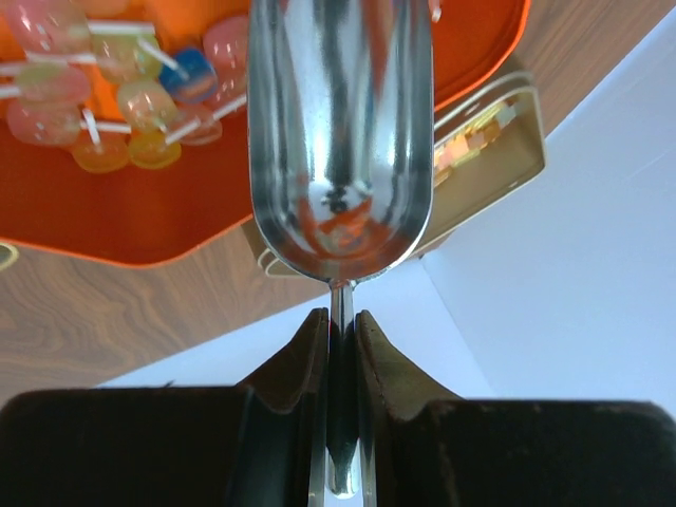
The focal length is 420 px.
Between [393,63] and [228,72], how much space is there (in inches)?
3.75

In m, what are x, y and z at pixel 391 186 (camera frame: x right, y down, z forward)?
(0.013, -0.021, 0.117)

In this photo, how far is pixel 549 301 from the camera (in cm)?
54.2

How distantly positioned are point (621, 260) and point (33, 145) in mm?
497

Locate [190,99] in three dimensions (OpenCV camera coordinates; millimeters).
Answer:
(-65, -67, 173)

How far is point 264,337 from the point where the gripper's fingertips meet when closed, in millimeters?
549

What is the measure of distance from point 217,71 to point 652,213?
0.411 m

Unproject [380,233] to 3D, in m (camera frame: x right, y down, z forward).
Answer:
(0.010, -0.007, 0.118)

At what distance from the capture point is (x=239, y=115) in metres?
0.195

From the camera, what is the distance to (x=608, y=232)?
1.434 feet

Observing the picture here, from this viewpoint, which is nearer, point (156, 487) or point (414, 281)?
point (156, 487)

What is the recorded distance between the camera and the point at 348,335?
0.113 meters

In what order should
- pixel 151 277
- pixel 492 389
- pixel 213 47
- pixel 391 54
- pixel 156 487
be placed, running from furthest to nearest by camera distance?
pixel 492 389 > pixel 151 277 > pixel 213 47 > pixel 391 54 > pixel 156 487

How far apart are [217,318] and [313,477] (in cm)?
48.1

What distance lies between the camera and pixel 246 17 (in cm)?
15.8

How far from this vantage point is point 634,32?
0.323 m

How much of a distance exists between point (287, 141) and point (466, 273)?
61.4 cm

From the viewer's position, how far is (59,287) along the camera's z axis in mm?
282

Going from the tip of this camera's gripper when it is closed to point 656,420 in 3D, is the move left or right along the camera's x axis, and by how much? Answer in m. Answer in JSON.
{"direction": "right", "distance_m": 0.028}

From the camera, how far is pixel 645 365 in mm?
448

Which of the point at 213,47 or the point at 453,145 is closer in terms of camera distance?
the point at 213,47

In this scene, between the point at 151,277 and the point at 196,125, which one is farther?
the point at 151,277

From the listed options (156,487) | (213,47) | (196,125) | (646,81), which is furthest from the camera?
(646,81)

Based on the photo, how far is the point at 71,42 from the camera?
0.436 ft

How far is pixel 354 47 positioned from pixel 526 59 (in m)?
0.240

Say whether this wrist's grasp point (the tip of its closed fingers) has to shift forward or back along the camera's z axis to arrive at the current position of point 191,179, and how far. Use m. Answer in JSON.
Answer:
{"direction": "forward", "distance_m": 0.046}

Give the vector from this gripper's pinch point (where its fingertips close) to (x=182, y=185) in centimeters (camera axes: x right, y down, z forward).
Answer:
(-7.6, -5.3, 4.6)
